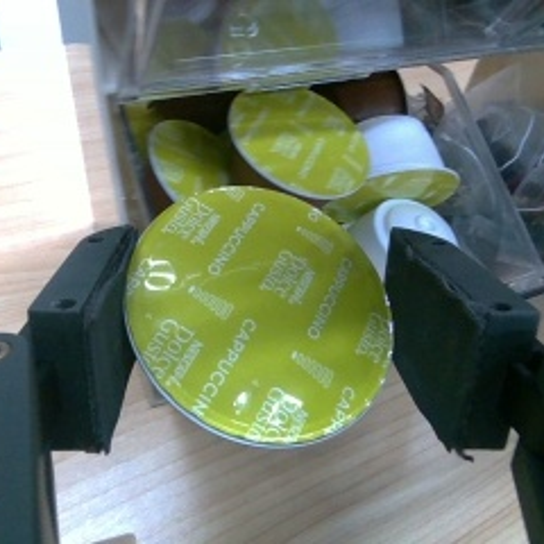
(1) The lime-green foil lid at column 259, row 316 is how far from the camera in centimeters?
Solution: 8.9 cm or so.
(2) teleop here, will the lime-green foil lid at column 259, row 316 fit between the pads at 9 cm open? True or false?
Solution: True
